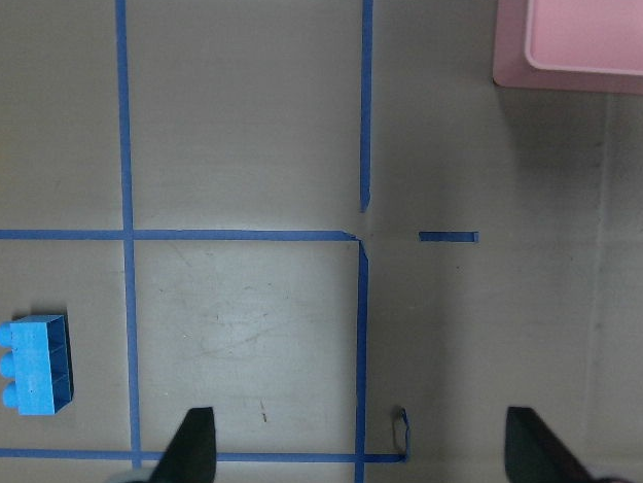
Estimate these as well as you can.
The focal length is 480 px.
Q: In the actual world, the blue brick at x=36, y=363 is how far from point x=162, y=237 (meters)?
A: 0.172
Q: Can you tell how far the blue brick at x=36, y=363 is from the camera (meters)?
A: 0.471
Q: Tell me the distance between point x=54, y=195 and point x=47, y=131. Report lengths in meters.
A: 0.063
